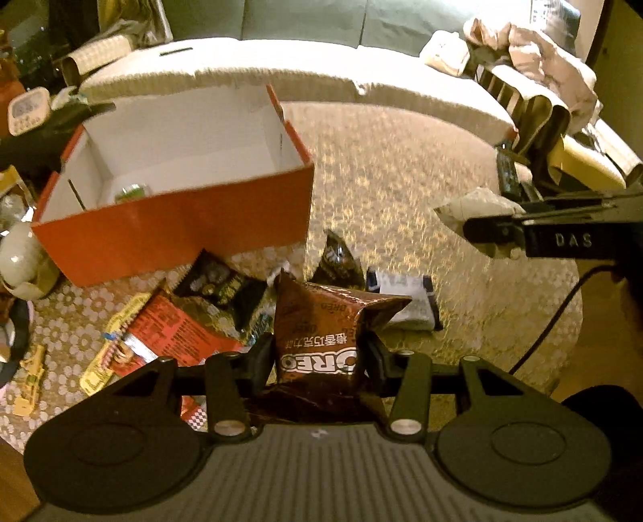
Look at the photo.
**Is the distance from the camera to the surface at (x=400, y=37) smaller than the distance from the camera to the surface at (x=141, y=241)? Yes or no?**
no

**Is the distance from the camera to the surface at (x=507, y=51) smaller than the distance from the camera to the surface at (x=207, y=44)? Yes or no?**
yes

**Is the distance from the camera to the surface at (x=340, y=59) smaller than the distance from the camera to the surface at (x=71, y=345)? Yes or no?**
no

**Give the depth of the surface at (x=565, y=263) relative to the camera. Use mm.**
Somewhere near 375mm.

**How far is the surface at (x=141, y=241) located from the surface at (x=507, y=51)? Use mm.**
My estimate is 1622mm.

